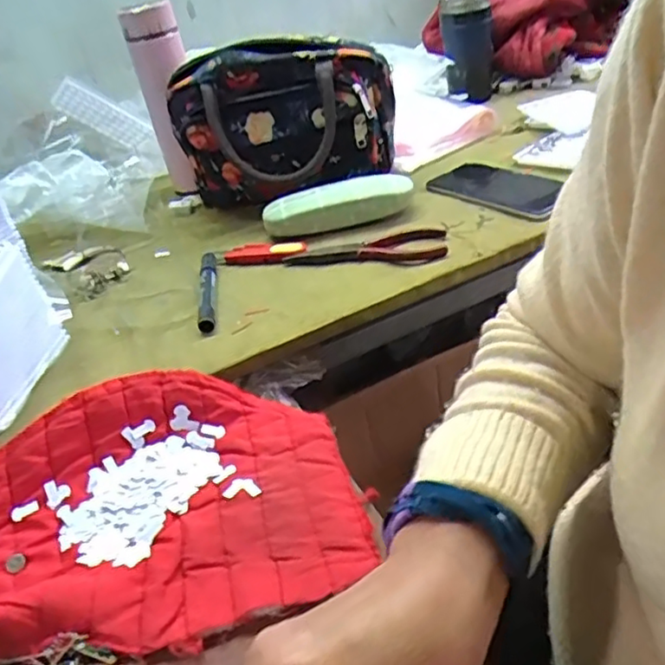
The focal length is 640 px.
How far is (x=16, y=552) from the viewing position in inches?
16.57

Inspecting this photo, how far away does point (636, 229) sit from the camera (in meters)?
0.259

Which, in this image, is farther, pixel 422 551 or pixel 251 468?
pixel 251 468

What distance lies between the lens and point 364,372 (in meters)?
0.817

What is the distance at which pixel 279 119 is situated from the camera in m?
0.703

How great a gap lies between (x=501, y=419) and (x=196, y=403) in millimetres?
242

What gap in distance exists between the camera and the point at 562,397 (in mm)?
346

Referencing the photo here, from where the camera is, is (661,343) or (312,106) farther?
(312,106)

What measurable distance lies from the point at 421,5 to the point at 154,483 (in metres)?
1.053

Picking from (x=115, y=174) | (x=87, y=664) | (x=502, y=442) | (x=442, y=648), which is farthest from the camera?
(x=115, y=174)

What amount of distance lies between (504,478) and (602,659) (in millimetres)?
146

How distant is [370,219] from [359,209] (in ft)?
0.050

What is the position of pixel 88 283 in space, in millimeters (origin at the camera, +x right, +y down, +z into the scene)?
(-246, -49, 647)

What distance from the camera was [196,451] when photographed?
46.6 cm

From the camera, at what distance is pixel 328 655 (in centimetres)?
21.5

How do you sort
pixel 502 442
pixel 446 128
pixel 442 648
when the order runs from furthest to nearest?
pixel 446 128, pixel 502 442, pixel 442 648

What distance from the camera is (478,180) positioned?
1060 mm

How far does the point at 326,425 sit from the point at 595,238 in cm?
24.6

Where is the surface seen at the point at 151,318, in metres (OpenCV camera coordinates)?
(-0.164, -0.013, 0.584)

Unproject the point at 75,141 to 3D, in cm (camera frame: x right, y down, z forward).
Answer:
(-37.5, -27.9, 93.8)

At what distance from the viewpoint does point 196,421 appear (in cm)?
47.6

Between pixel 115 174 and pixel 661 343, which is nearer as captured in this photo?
pixel 661 343

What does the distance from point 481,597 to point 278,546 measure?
0.172 m
